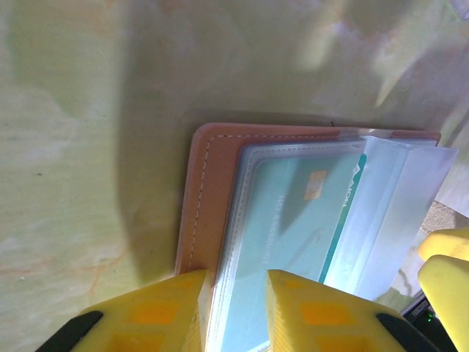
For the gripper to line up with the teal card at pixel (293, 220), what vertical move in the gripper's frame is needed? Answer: 0.4 inches up
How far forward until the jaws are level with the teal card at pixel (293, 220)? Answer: approximately 0.4 inches
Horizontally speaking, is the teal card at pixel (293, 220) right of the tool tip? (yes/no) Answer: yes
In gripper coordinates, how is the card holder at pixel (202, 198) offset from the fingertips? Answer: 0.4 inches left, 1.1 inches up and 0.1 inches back
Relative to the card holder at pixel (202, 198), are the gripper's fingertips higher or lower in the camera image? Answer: lower
